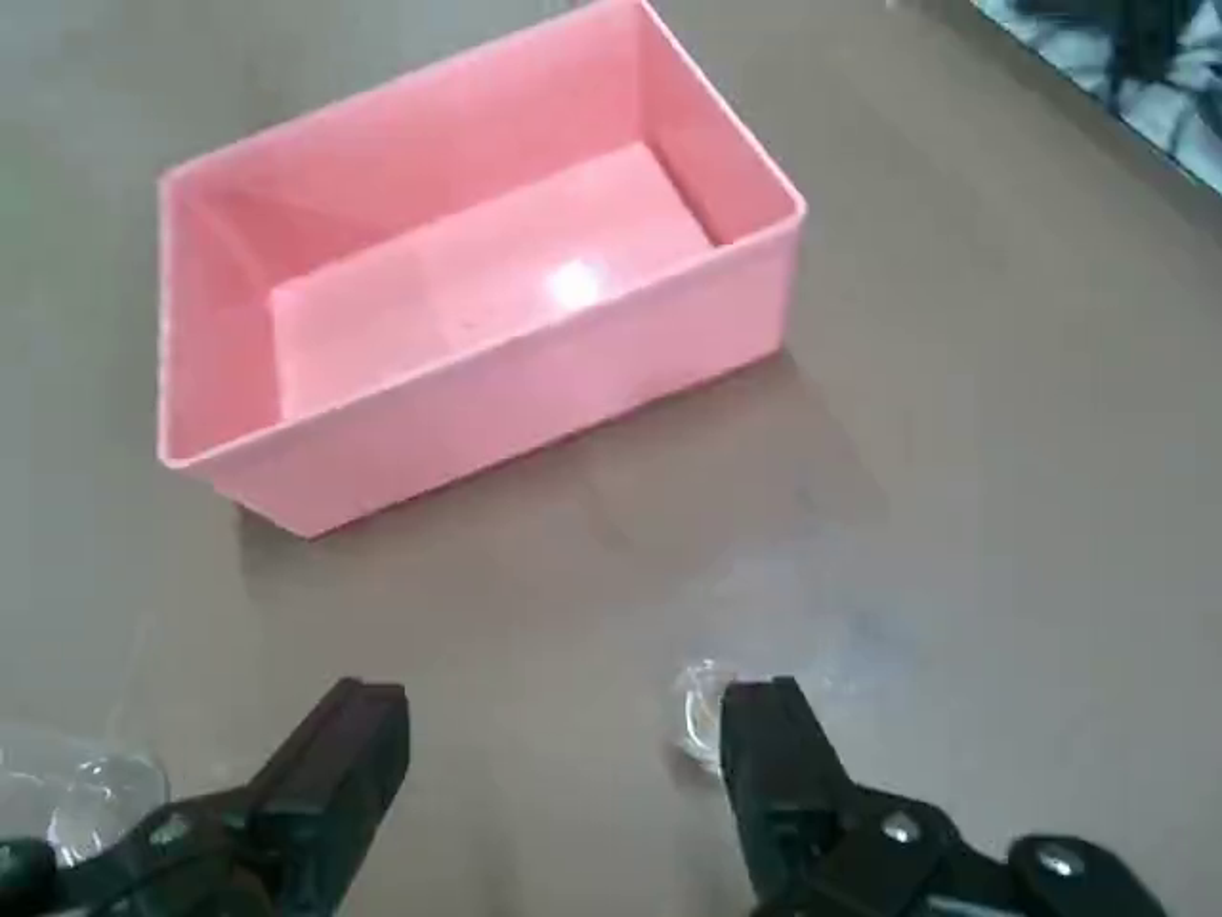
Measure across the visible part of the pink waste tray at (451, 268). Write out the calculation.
Real size ≈ 31.7 cm
Edges: (161, 384), (759, 147)
Apparent size = √((759 − 161)² + (384 − 147)²) = 643 px
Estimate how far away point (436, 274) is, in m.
0.51
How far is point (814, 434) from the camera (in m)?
0.40
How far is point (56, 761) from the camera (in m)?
0.38
